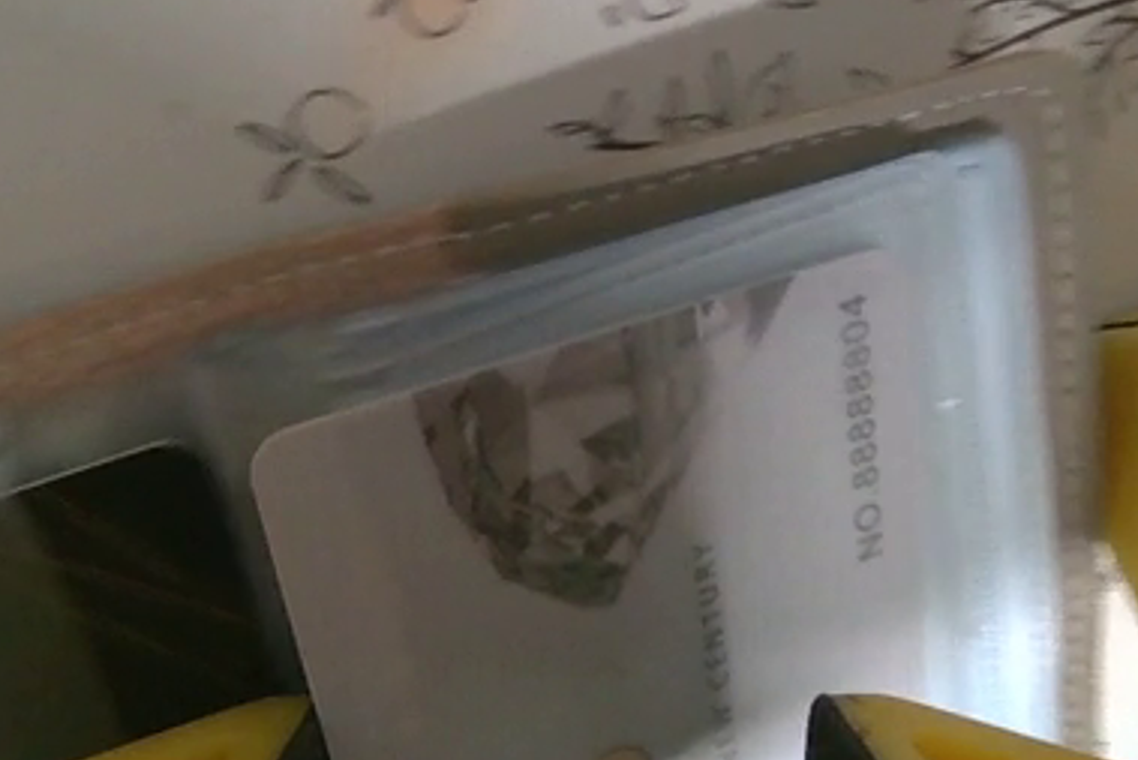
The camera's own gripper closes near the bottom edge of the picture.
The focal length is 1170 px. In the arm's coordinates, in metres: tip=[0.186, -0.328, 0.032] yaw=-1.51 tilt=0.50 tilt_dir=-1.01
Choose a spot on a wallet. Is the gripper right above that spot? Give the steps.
Wallet: at (584, 470)
Spot straight below the gripper: (576, 744)
Gap right in the image ≈ 0.000 m
Gap up in the image ≈ 0.024 m
Image right, in the arm's axes = (cos(yaw), sin(yaw)) = (cos(-1.51), sin(-1.51)) = (0.061, -0.998)
Image up, in the arm's axes = (-sin(yaw), cos(yaw)) = (0.998, 0.061)
Move = gap right · image right + gap up · image up = 0.000 · (0.061, -0.998) + 0.024 · (0.998, 0.061) = (0.024, 0.001) m
Target = tip + move = (0.186, -0.328) + (0.024, 0.001) = (0.210, -0.327) m
Length of the move = √(0.024² + 0.001²) = 0.024 m
Lined up (within 0.02 m)? 0.024 ≥ 0.02, so no
